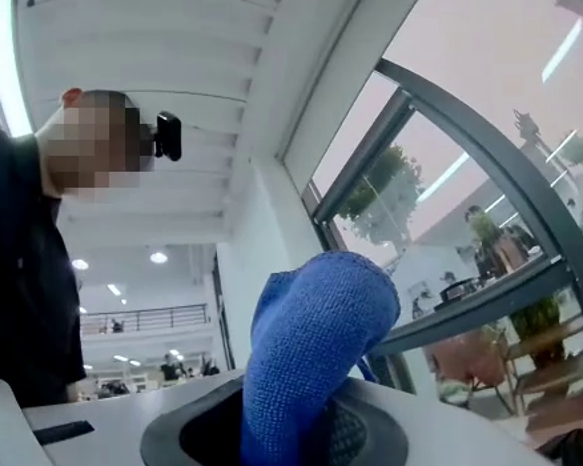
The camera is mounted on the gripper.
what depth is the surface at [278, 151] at 1569 mm
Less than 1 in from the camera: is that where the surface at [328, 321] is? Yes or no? no
